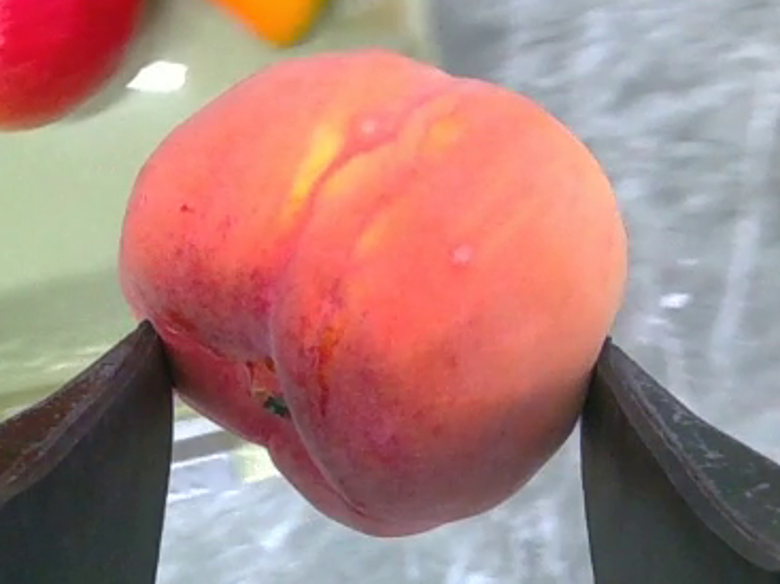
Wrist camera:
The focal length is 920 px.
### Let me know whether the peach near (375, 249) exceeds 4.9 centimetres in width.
yes

